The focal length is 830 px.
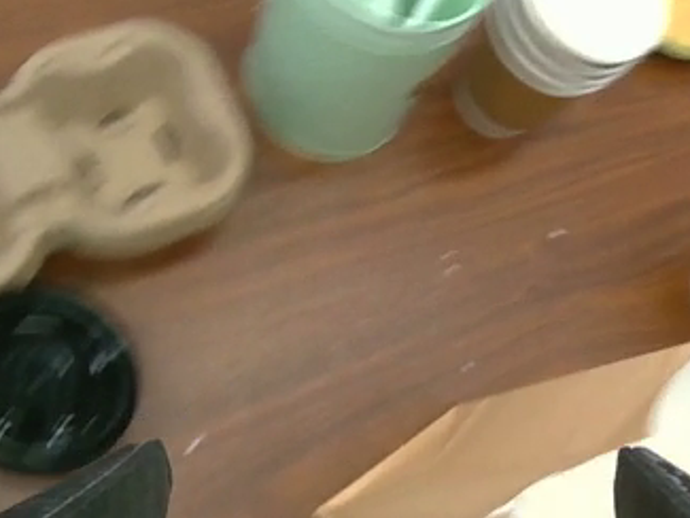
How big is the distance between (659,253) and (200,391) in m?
0.33

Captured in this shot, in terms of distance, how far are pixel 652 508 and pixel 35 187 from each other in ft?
1.19

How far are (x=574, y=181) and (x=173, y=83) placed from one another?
28.0 cm

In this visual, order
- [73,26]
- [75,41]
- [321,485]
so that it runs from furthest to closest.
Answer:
[73,26] → [321,485] → [75,41]

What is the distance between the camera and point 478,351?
0.52m

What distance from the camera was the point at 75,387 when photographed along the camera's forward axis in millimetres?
416

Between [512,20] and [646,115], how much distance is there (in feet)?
0.65

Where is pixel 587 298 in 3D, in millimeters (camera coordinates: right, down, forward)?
(166, 27, 554)

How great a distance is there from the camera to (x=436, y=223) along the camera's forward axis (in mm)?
542

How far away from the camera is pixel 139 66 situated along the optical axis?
462mm

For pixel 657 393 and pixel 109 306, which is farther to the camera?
pixel 109 306

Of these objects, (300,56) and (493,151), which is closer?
(300,56)

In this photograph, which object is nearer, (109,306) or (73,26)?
(109,306)

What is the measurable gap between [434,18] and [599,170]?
0.647ft

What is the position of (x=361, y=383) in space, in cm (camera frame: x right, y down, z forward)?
(1.1, 7.6, 50.0)

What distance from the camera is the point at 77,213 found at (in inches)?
16.47

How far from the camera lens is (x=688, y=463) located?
24.2cm

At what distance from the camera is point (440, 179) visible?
21.75 inches

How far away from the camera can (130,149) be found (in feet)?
1.56

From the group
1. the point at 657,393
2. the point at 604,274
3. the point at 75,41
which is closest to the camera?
the point at 657,393

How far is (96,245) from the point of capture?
43.3cm

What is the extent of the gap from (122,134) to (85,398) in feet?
0.49

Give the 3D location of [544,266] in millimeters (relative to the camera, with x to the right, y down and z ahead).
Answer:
(136, 5, 554)
